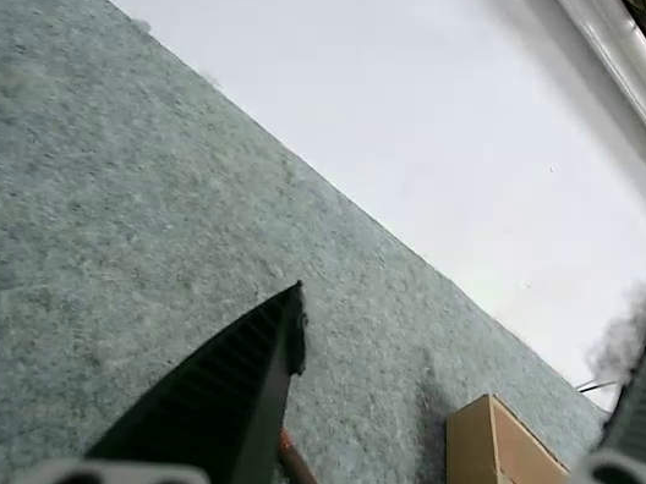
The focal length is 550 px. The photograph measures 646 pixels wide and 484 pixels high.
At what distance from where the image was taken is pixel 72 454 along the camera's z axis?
0.661 ft

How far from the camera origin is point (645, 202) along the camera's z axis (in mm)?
528

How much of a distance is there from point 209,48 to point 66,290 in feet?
0.850

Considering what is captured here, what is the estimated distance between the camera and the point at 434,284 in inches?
21.59

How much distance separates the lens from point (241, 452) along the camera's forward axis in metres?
0.085

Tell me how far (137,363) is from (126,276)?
0.045 metres

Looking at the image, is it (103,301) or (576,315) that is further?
(576,315)

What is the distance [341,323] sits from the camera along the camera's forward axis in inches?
15.08

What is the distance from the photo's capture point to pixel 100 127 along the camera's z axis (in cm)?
31.7

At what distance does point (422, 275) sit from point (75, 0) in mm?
371

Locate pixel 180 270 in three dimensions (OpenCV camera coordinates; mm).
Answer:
(-76, 15, 296)

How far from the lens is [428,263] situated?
0.570 meters

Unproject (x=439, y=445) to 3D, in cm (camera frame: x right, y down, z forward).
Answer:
(8.0, 14.0, 38.4)

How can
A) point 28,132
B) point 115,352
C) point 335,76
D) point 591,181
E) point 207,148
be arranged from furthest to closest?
point 591,181
point 335,76
point 207,148
point 28,132
point 115,352

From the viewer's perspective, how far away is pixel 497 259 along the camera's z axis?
0.570 metres

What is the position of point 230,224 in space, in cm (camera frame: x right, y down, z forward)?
(-5.9, -1.1, 35.5)

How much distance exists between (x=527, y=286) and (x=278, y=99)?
13.26 inches

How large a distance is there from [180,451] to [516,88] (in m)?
0.442

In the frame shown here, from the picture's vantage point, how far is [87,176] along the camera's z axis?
286mm

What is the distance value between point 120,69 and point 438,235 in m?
0.328

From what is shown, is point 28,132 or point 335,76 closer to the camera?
point 28,132

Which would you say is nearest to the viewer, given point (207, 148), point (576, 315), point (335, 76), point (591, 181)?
point (207, 148)

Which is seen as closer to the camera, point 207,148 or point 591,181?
point 207,148
